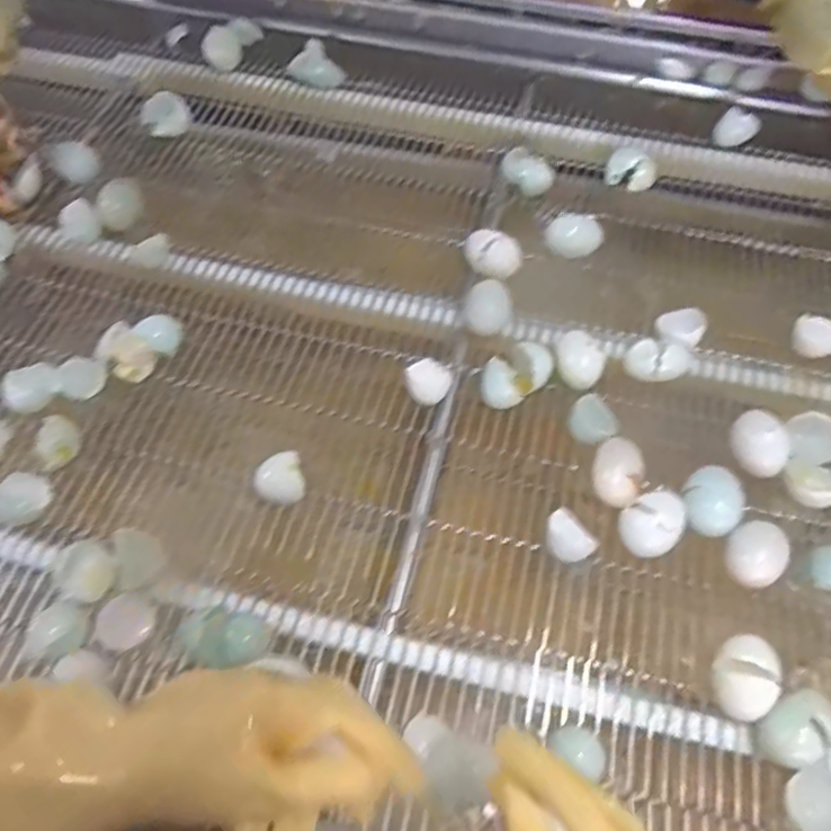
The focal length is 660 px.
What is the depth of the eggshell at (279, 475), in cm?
57.4
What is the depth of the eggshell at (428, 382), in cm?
63.3
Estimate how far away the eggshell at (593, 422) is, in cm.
60.2
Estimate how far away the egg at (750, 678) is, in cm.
48.8
